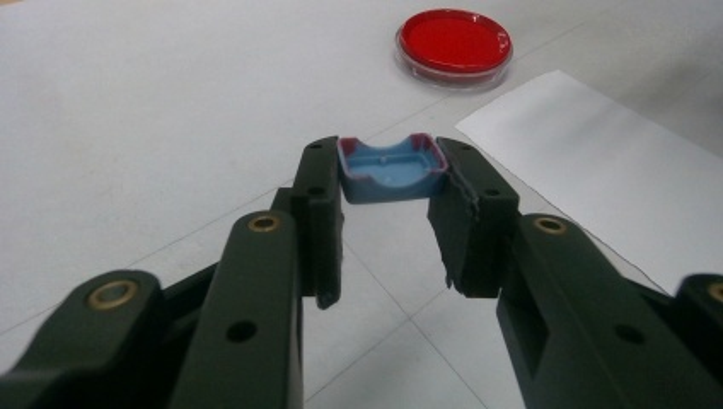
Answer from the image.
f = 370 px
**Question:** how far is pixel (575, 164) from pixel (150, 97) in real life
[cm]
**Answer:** 25.6 centimeters

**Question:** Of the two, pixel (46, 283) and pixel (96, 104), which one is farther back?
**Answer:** pixel (96, 104)

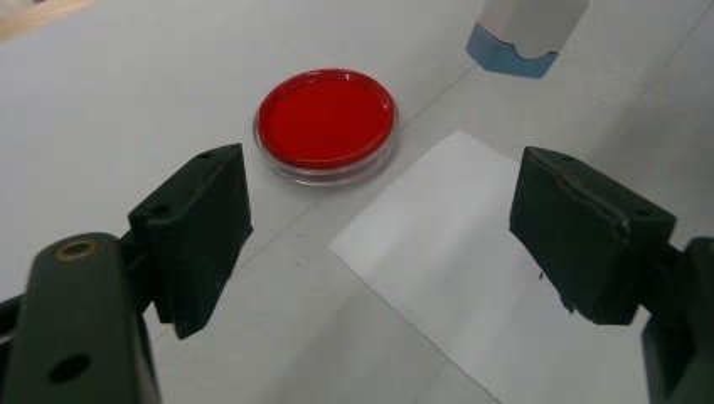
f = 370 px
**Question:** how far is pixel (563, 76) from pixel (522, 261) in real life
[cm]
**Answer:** 14.0 centimeters

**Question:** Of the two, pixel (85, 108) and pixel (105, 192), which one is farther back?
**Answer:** pixel (85, 108)

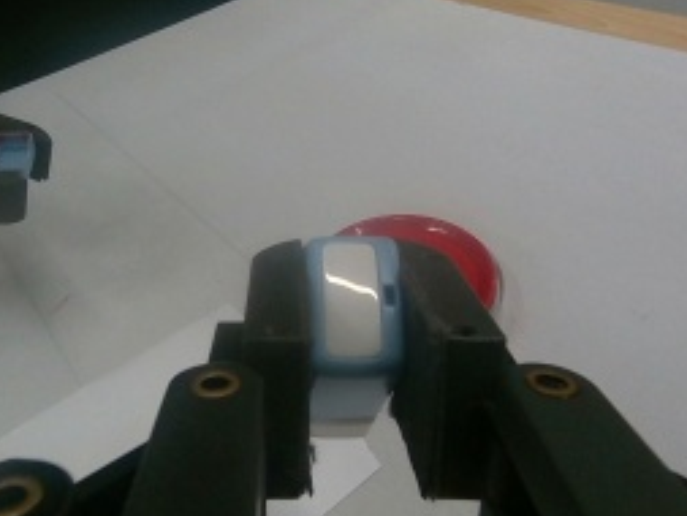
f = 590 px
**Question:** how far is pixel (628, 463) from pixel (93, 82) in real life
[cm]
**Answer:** 47.8 centimeters

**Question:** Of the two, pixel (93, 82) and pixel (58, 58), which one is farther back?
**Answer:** pixel (58, 58)

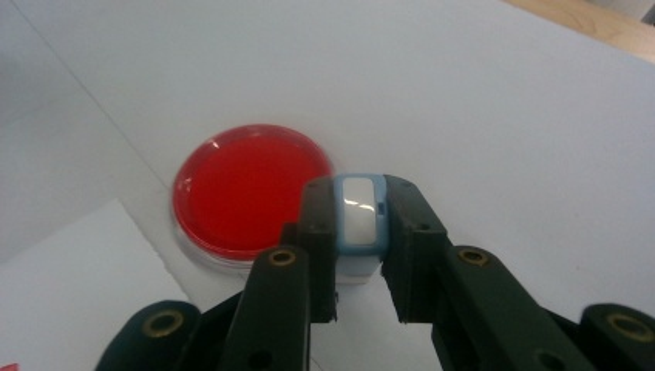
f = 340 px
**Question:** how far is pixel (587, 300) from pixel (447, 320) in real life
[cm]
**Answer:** 11.6 centimeters

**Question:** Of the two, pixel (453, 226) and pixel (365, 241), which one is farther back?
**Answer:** pixel (453, 226)

